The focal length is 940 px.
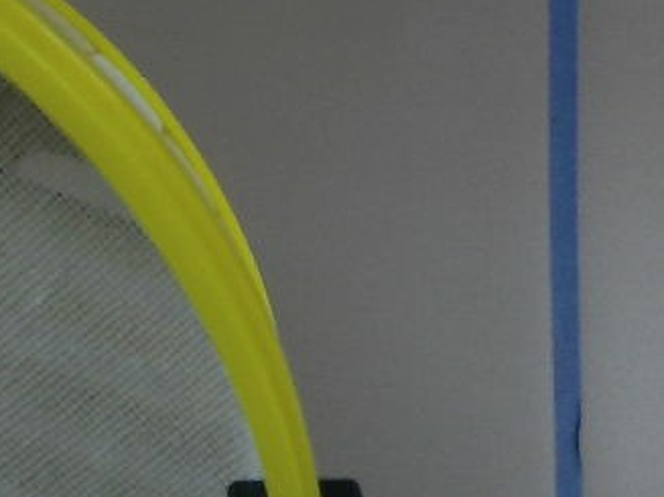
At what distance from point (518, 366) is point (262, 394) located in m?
0.224

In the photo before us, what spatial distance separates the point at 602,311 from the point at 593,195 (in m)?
0.040

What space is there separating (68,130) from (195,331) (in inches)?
1.90

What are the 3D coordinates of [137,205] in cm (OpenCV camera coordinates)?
(-2.4, -0.5, 11.5)

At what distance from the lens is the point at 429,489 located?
0.332m

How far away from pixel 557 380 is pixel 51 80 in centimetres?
26.0

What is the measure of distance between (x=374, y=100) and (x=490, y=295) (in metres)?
0.077

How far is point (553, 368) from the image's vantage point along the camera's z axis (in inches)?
13.18

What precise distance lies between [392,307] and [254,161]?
6.8 centimetres

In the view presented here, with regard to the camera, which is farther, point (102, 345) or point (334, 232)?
point (334, 232)

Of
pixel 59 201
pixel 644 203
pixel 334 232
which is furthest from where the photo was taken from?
pixel 644 203

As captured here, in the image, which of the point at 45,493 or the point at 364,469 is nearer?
the point at 45,493

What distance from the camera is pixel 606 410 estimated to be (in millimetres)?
341

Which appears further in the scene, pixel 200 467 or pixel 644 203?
pixel 644 203

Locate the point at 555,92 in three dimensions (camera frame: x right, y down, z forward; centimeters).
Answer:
(7.4, -5.3, 32.2)

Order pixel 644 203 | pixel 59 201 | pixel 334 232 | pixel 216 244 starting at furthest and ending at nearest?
pixel 644 203
pixel 334 232
pixel 59 201
pixel 216 244

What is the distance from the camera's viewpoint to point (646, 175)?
0.332 m

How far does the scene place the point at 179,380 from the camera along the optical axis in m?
0.152

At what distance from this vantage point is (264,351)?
0.399 feet

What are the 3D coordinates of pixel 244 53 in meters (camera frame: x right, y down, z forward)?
(-0.028, -0.063, 0.299)

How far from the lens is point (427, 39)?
31.1 cm

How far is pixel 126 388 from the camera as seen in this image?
0.498 ft

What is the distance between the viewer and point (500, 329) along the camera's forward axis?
0.329m
